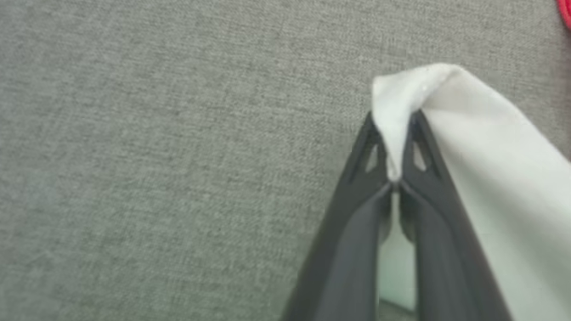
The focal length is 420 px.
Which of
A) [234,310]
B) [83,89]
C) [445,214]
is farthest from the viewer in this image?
[83,89]

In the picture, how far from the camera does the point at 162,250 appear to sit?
12.0 centimetres

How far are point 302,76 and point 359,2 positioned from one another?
0.040m

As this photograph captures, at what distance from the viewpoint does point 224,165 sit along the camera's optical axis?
127 mm

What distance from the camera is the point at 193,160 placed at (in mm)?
128

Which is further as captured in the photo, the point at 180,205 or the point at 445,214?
the point at 180,205

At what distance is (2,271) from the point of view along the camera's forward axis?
12.1 centimetres

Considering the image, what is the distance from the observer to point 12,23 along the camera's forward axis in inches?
5.81

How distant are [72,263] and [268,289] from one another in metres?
0.049

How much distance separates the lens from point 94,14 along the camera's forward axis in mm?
148

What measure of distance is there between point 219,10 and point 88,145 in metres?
0.059

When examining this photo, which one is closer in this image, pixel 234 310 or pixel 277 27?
pixel 234 310

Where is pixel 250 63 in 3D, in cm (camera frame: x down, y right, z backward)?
(-3.2, -1.1, -13.8)

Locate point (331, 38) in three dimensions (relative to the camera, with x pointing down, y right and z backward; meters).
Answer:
(-0.042, 0.016, -0.141)

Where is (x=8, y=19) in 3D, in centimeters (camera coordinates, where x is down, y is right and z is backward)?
(-4.6, -8.9, -14.8)

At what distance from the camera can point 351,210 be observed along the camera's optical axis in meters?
0.075

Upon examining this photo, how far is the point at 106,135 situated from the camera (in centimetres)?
13.2

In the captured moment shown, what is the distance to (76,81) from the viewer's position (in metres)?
0.138

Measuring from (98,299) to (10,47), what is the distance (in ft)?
0.276

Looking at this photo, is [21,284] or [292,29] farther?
[292,29]

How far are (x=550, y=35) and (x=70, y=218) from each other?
0.557 feet

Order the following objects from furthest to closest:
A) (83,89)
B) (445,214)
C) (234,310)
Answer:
1. (83,89)
2. (234,310)
3. (445,214)

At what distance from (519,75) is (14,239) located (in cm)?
15.9
